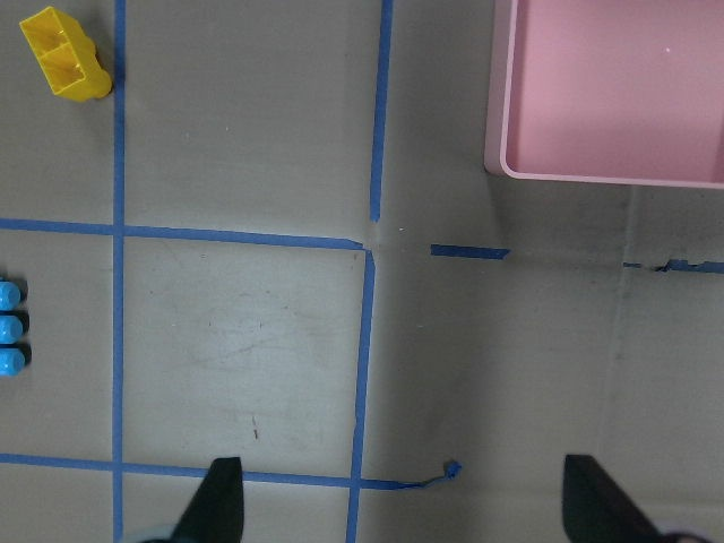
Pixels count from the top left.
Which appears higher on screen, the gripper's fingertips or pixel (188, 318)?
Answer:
pixel (188, 318)
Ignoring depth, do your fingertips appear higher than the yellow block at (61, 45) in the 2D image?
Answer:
no
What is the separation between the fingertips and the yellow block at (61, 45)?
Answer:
17.4 in
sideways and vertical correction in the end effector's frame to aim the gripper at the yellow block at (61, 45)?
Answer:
10.3 in to the left and 8.3 in up
